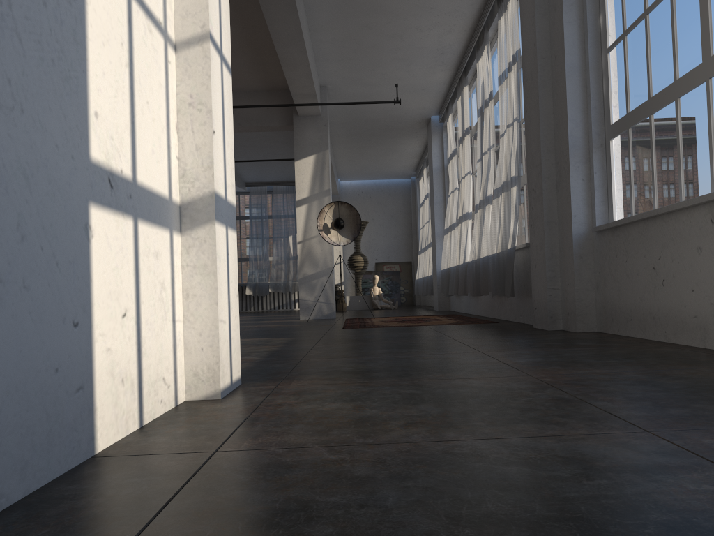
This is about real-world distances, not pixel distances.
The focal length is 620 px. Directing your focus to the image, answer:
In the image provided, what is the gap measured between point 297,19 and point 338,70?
2.99 meters

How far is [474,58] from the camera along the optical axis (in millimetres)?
9105

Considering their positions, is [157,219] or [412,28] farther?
[412,28]

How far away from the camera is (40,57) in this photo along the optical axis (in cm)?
136

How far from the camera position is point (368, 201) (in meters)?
19.5

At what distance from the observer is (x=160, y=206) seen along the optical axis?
215cm

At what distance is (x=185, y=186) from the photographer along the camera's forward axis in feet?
7.80

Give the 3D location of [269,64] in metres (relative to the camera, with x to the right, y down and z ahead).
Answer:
(-1.75, -3.33, 9.48)

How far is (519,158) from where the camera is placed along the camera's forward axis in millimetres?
6611

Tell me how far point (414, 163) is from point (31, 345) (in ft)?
53.4

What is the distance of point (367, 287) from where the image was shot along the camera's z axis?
19.2 meters

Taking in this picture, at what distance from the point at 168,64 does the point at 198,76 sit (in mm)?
126

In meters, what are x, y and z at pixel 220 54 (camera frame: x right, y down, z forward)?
(-0.68, -0.95, 2.58)

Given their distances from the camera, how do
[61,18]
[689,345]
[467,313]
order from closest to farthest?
[61,18]
[689,345]
[467,313]

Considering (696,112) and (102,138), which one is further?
(696,112)

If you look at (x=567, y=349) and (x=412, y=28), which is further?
(x=412, y=28)

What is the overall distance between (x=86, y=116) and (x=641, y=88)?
4.02 metres

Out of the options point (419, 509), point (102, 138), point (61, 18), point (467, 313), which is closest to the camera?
point (419, 509)

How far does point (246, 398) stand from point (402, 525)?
147 centimetres

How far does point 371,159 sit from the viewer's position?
16.4 m

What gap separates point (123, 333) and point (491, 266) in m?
6.05

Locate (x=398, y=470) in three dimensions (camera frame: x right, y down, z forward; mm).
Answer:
(33, 404, 1318)

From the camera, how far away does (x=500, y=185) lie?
742cm
